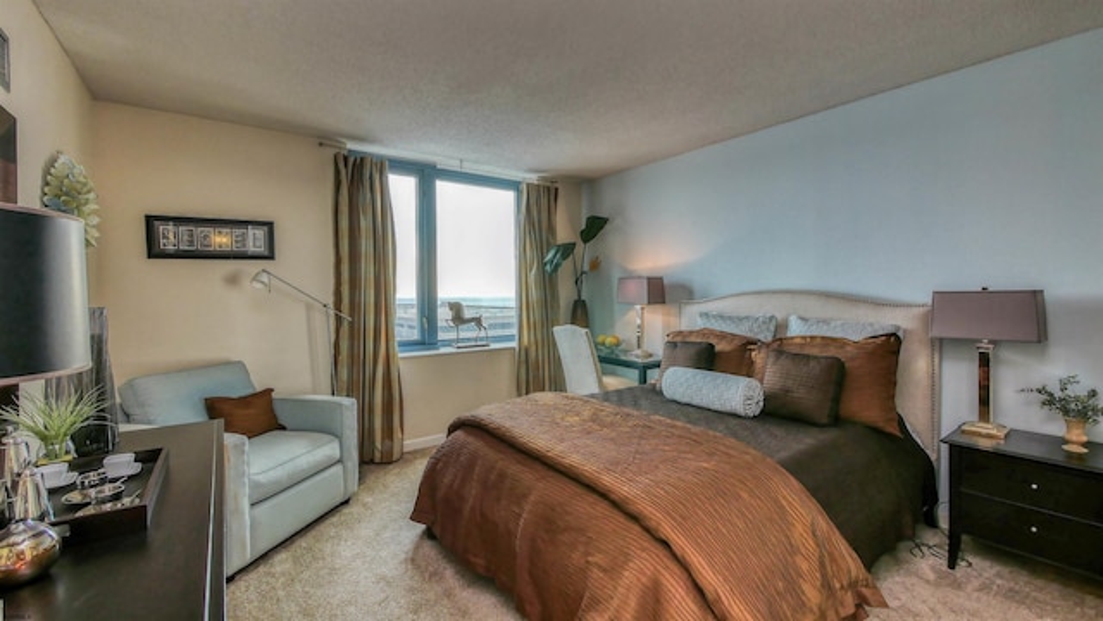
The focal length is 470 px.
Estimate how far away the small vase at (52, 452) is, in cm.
131.7
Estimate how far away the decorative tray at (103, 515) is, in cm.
97.5
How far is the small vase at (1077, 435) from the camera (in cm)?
205.5
